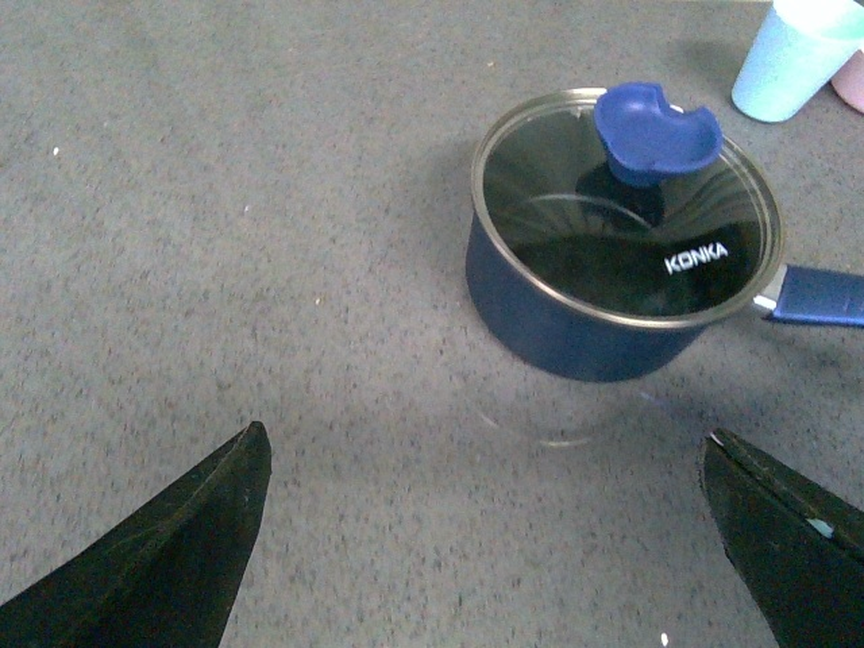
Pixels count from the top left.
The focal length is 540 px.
the pot at (689, 263) side relative to gripper (left/right)	right
gripper advance to level with the pot at (689, 263) (centimeters)	19.3
